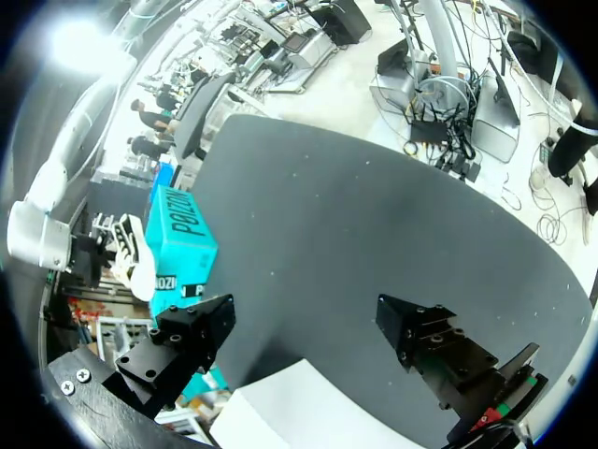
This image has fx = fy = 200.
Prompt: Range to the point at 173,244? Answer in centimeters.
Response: about 39.3cm

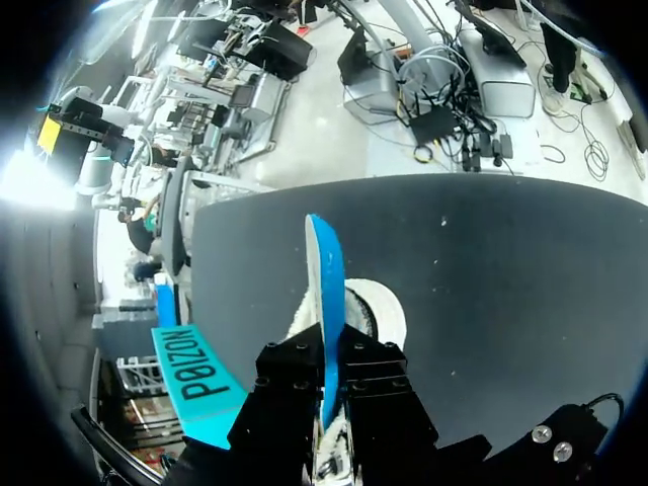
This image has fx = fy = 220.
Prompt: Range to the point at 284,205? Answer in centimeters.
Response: about 25.6cm

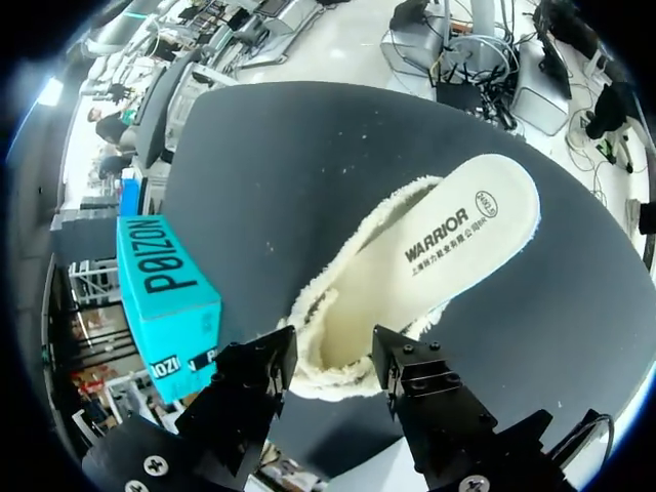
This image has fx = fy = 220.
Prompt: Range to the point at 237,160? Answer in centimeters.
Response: about 29.3cm

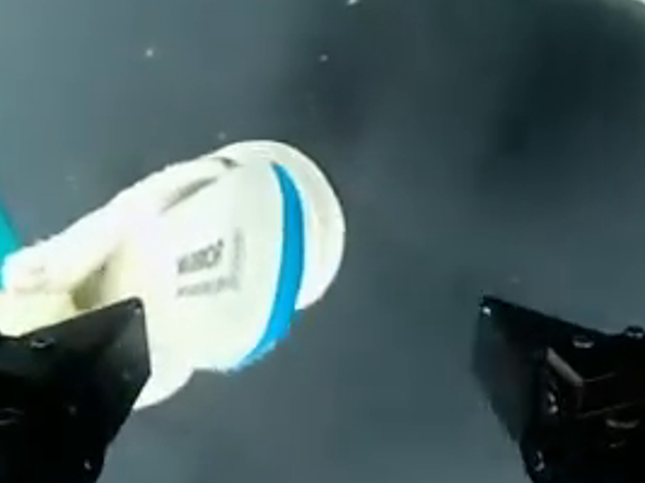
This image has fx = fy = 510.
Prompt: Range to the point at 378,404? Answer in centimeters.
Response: about 22.2cm

